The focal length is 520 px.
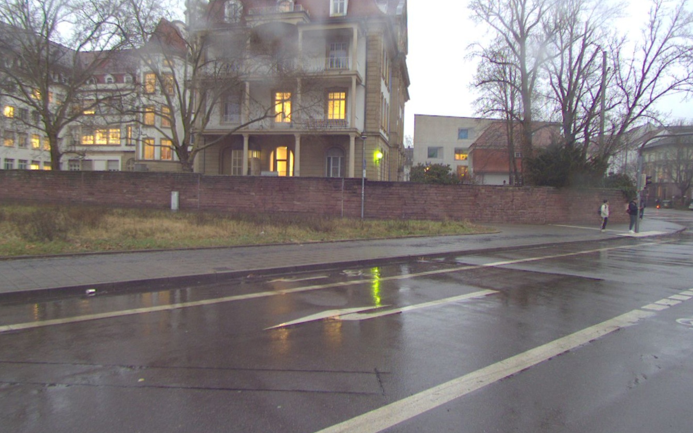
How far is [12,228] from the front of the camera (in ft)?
40.7

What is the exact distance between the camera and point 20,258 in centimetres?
954

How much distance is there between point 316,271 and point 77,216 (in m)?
10.6

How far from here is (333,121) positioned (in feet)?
141

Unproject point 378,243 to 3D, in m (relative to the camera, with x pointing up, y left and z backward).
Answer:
(-0.78, -0.94, -15.80)

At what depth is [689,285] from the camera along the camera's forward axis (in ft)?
35.0

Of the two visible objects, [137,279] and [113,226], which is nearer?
[137,279]

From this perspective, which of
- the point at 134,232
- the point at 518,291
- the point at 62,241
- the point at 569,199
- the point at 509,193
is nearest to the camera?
the point at 518,291

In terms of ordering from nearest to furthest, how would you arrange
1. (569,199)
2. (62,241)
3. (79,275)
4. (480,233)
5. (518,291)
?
(79,275), (518,291), (62,241), (480,233), (569,199)

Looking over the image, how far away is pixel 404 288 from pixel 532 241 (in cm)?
1167

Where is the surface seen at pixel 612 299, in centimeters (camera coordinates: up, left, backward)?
(-126, -421, -881)

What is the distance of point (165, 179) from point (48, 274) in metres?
25.3

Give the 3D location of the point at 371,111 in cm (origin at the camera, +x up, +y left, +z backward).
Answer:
(837, -199, -4291)

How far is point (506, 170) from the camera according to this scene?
69.4 meters

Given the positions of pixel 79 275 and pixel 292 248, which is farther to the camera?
pixel 292 248

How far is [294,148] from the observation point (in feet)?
145

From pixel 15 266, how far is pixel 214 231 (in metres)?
6.30

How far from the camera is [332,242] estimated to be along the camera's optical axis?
1543cm

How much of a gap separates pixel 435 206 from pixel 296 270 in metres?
21.5

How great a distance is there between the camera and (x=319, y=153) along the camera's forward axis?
43.8 m

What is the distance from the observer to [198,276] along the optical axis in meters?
9.36

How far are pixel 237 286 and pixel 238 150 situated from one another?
35042 millimetres

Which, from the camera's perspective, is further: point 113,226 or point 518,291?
point 113,226
